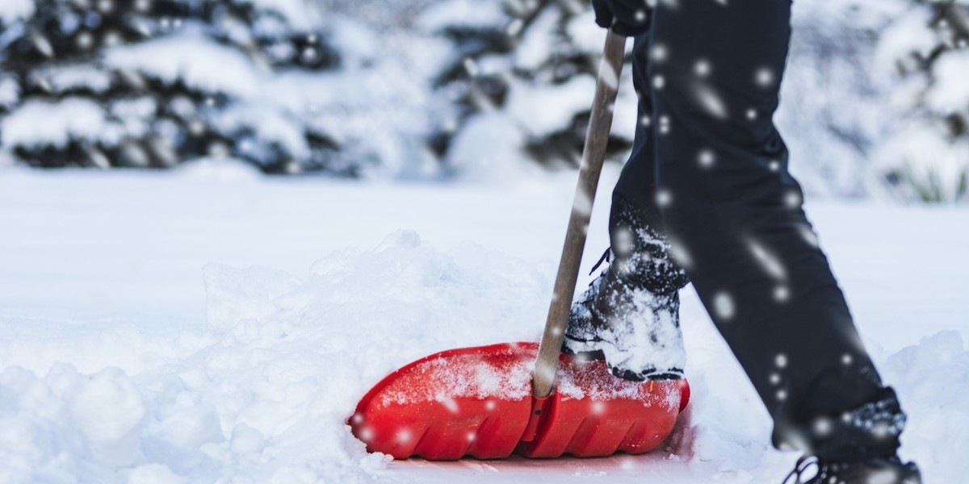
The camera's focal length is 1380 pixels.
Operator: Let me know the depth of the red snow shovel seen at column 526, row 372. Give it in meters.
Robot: Roughly 2.090 meters.
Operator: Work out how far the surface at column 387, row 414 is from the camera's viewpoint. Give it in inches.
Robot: The surface at column 387, row 414 sits about 79.5 inches away.
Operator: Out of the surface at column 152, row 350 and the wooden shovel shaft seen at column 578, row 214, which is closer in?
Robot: That would be the wooden shovel shaft seen at column 578, row 214.
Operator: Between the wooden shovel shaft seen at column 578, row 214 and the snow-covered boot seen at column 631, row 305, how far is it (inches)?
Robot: Approximately 7.5 inches.
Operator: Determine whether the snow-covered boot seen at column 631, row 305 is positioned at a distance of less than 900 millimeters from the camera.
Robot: No.
